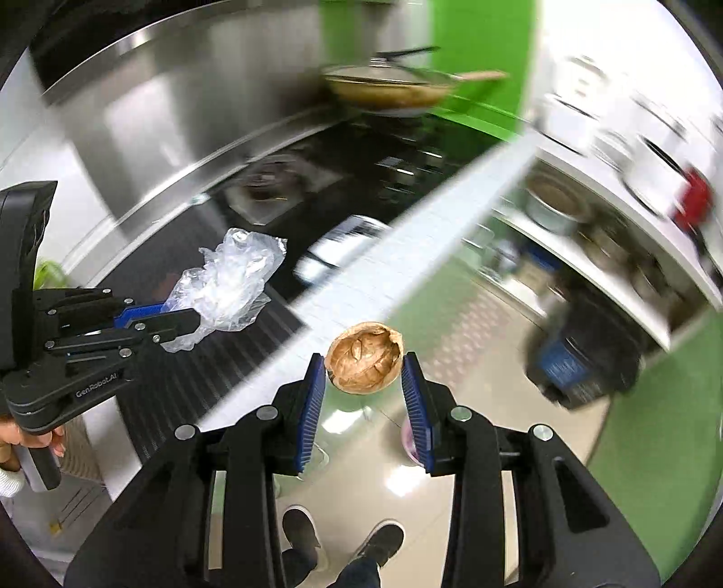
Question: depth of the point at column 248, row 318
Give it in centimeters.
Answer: Around 16.1 cm.

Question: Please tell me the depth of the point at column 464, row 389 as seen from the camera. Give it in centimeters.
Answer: The camera is 101.7 cm from the point at column 464, row 389.

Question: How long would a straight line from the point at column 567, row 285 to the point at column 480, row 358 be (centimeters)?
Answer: Roughly 51.5 cm.

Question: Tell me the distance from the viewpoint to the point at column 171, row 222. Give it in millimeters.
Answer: That's 491 mm.

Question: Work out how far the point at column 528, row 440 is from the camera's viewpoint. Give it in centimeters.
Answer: The depth is 6.2 cm.

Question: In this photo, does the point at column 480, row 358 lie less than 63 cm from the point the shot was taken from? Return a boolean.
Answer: False

